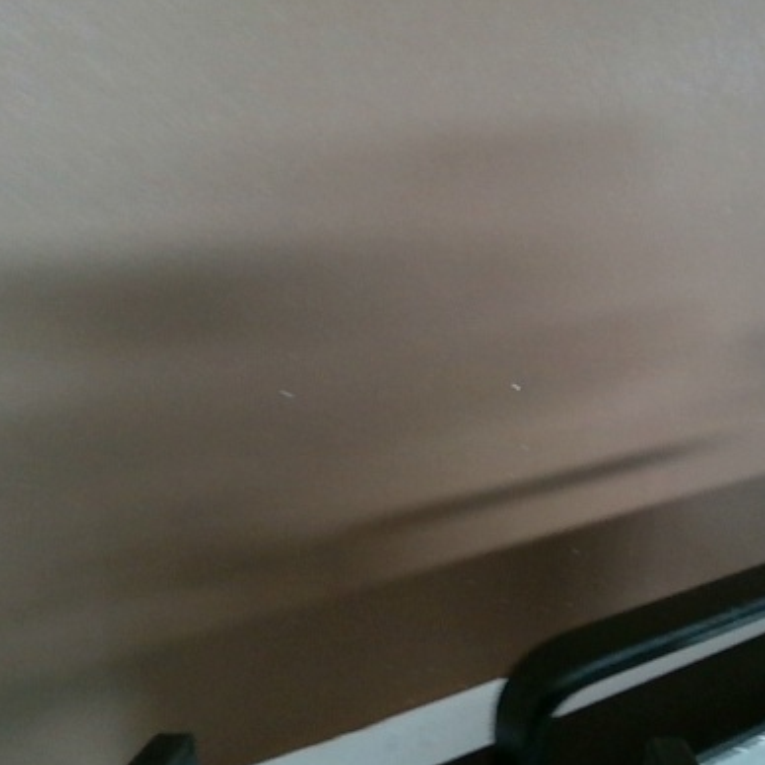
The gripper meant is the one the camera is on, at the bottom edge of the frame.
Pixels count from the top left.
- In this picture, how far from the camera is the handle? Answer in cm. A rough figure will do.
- About 19 cm from the camera.
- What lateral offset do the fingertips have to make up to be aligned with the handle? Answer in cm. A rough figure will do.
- Approximately 4 cm right.
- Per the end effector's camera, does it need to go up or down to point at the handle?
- Looks like up.
